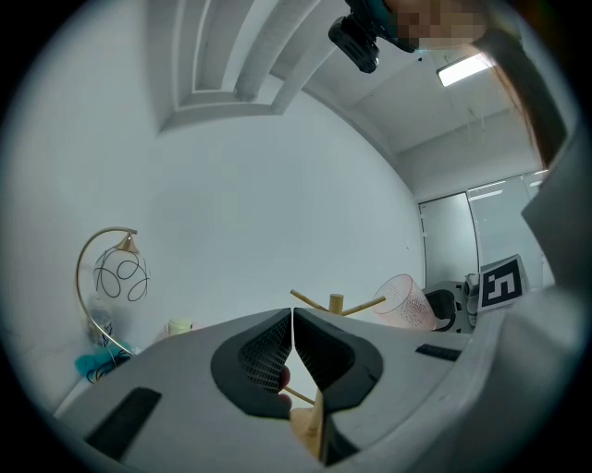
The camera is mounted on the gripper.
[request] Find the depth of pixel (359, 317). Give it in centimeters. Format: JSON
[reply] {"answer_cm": 77.5}
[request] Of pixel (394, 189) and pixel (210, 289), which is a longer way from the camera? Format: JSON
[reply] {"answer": "pixel (394, 189)"}
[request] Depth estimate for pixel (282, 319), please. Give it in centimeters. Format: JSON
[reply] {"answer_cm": 8.3}
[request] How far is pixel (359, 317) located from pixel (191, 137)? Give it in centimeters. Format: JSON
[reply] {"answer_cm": 130.2}
